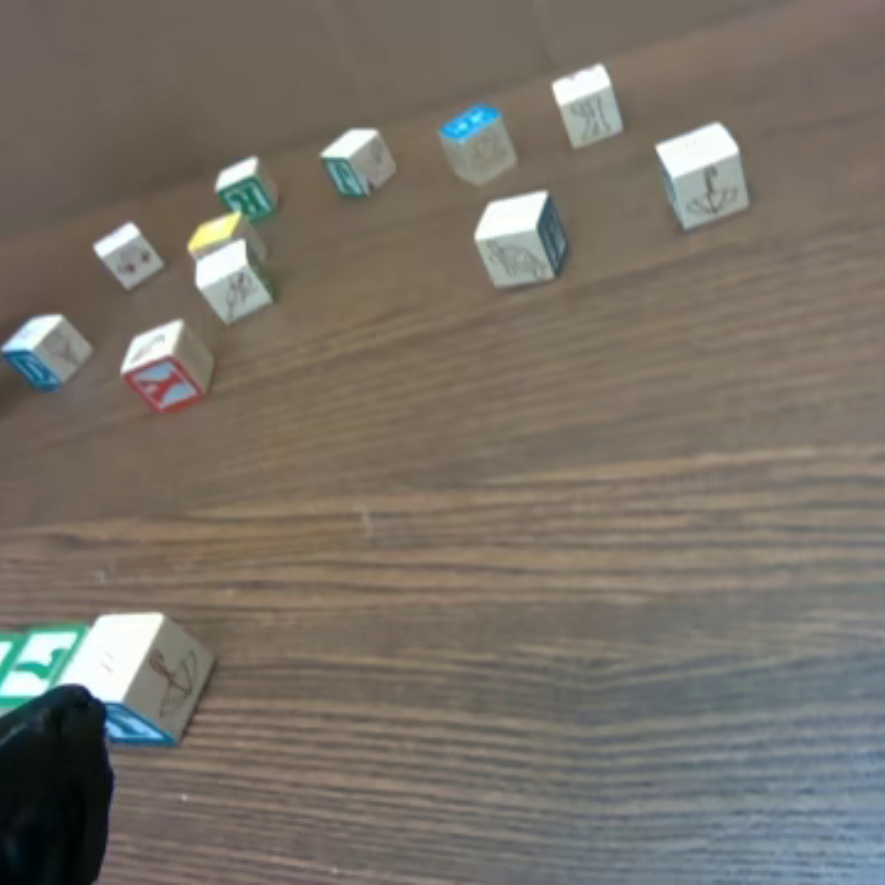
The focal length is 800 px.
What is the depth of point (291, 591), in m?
0.285
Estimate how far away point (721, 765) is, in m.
0.192
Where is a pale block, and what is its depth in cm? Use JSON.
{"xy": [143, 664], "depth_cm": 24.5}
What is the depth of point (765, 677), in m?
0.203
